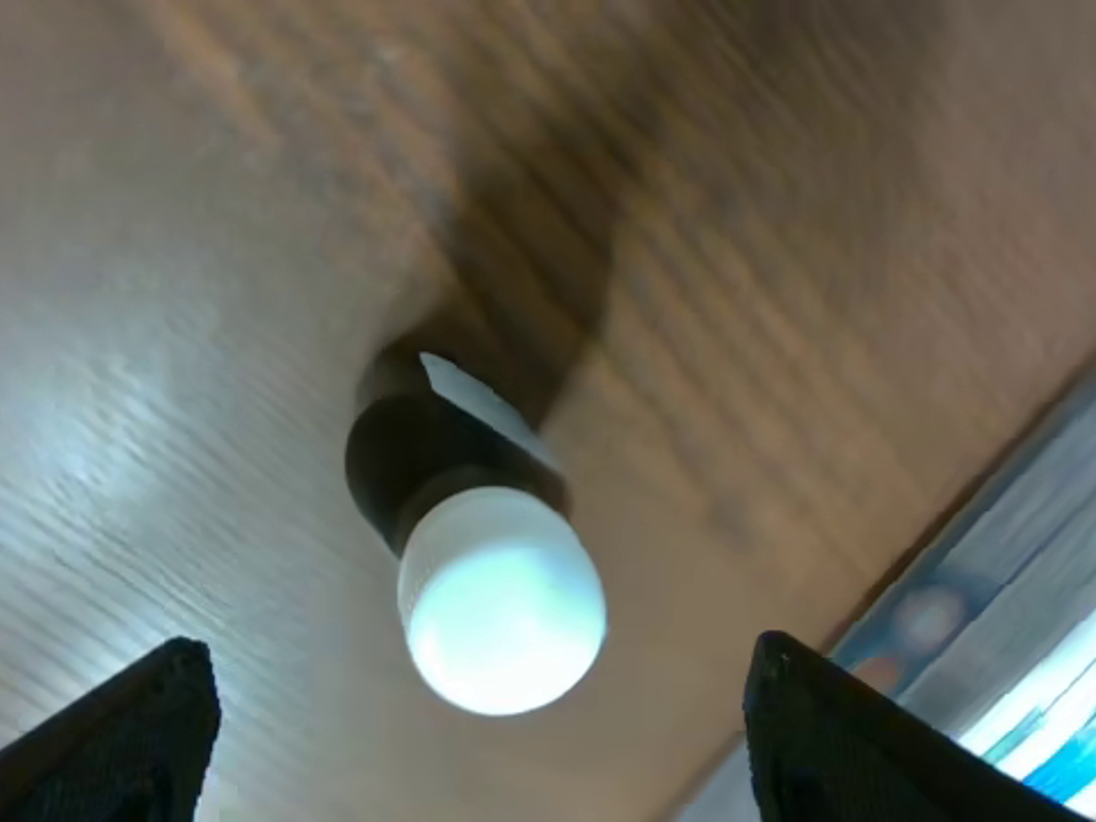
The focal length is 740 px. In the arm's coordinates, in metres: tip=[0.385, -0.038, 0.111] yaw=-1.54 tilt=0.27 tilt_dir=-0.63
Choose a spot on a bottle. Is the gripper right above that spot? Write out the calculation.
Bottle: pixel (453, 478)
Spot straight below the gripper: (442, 623)
Gap right in the image ≈ 0.005 m
Gap up in the image ≈ 0.013 m
Image right, in the arm's axes = (cos(yaw), sin(yaw)) = (cos(-1.54), sin(-1.54)) = (0.031, -1.000)
Image up, in the arm's axes = (-sin(yaw), cos(yaw)) = (1.000, 0.031)
Move = gap right · image right + gap up · image up = 0.005 · (0.031, -1.000) + 0.013 · (1.000, 0.031) = (0.013, -0.005) m
Target = tip + move = (0.385, -0.038) + (0.013, -0.005) = (0.398, -0.043) m
Distance to move = √(0.013² + (-0.005)²) = 0.014 m
Lined up (within 0.02 m)? 0.014 < 0.02, so yes
